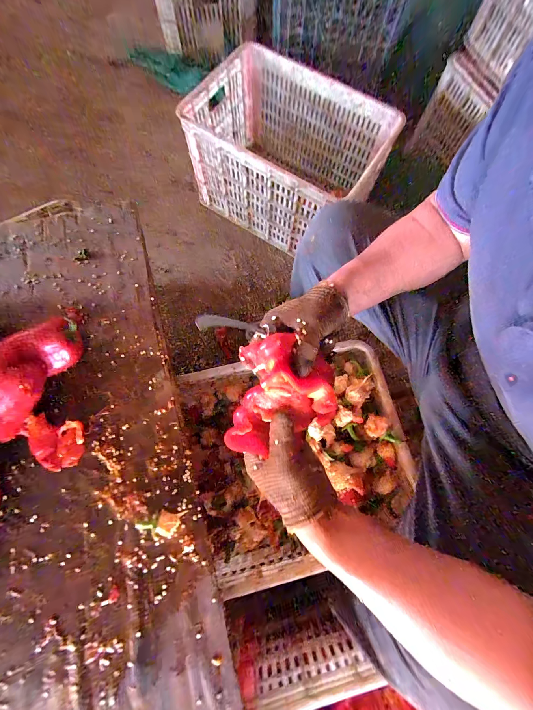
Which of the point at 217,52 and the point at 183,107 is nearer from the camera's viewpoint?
the point at 183,107

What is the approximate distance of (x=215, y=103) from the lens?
89.4 centimetres

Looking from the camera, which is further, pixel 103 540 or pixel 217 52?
pixel 217 52

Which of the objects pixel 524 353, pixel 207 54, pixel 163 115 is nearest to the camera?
pixel 524 353

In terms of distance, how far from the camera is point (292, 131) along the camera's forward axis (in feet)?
3.258

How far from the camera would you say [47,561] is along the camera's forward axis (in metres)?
0.389

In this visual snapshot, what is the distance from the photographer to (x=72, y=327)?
1.436ft

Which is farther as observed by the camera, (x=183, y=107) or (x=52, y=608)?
(x=183, y=107)

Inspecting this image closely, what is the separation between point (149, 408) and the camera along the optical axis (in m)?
0.448

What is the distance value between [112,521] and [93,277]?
1.328 ft

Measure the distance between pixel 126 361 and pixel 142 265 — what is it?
185 millimetres

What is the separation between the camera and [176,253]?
94.8cm

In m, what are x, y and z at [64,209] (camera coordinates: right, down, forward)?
(-0.404, -0.291, 0.562)

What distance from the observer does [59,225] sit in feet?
1.775

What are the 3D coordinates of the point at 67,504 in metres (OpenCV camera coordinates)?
(-0.289, 0.217, 0.408)

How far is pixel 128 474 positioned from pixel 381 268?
0.467m

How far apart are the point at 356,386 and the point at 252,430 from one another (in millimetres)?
294

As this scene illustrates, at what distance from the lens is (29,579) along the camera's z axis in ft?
1.255

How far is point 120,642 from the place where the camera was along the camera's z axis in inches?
14.43

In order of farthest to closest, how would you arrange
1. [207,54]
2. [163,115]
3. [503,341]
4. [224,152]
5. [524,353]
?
[207,54], [163,115], [224,152], [503,341], [524,353]

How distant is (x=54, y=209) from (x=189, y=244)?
1.468 ft

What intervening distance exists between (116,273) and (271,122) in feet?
2.988

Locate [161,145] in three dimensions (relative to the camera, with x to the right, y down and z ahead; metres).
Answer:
(-0.386, -0.772, 1.033)
